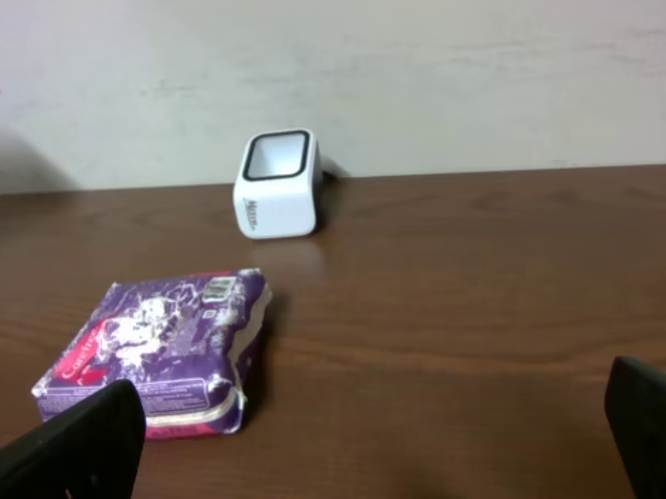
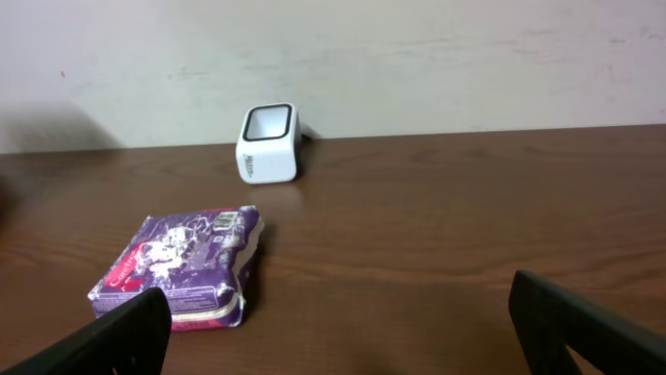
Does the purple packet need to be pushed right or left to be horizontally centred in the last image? right
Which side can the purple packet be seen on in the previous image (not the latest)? left
